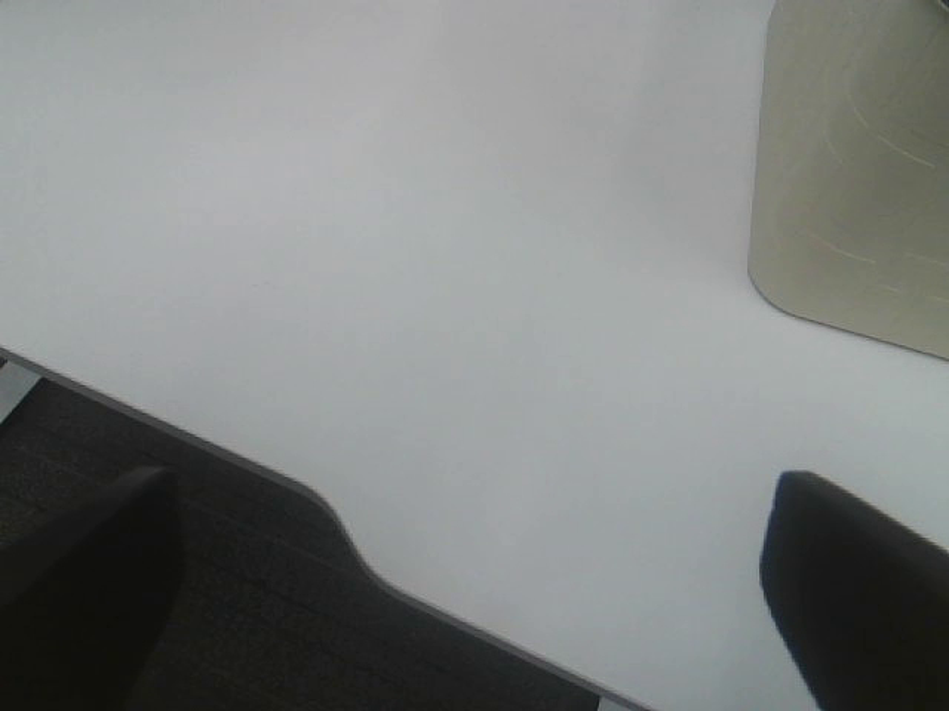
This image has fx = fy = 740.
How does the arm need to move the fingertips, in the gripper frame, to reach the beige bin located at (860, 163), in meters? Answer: 0.170 m to the right; 0.024 m up; 0.220 m forward.
